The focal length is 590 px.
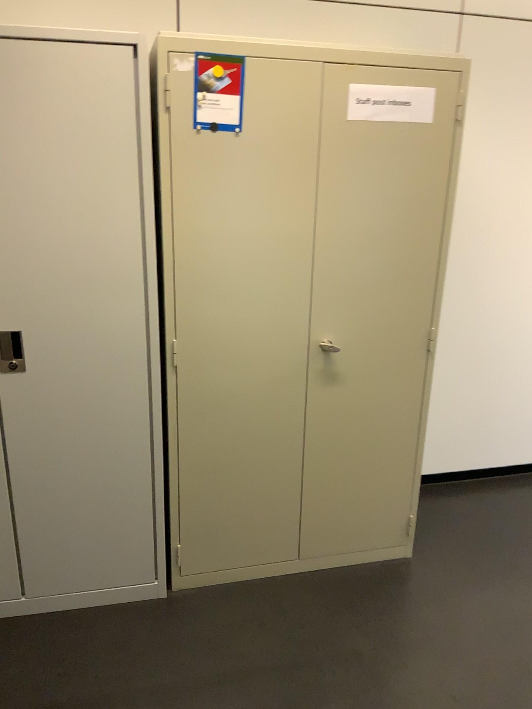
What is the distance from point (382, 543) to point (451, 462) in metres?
0.81

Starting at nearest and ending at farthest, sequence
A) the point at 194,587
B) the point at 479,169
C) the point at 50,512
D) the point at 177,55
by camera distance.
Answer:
the point at 177,55 → the point at 50,512 → the point at 194,587 → the point at 479,169

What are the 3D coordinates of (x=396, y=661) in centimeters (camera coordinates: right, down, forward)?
(43, 104, 194)

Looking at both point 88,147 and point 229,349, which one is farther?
point 229,349

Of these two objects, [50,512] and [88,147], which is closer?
[88,147]

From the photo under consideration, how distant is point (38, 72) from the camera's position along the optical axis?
5.26 ft

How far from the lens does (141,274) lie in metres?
1.83

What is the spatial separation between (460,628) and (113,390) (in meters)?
1.47

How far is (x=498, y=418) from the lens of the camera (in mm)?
2982

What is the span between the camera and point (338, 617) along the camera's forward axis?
212 cm

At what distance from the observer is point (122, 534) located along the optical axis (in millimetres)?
2098

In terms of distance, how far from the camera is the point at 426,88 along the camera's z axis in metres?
1.87

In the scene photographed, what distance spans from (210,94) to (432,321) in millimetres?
1073

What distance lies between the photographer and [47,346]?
72.0 inches

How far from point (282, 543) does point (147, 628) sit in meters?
0.58

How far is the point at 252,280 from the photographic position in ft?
6.37

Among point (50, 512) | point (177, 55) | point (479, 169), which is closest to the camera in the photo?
point (177, 55)

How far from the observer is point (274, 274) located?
1955 millimetres

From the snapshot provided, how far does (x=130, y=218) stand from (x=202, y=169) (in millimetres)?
266

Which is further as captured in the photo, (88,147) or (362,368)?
(362,368)

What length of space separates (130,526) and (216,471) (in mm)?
357

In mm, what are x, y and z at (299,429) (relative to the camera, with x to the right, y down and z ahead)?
(125, 302, 2158)

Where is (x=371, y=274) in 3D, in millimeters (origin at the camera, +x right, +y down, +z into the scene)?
(366, -250, 2033)
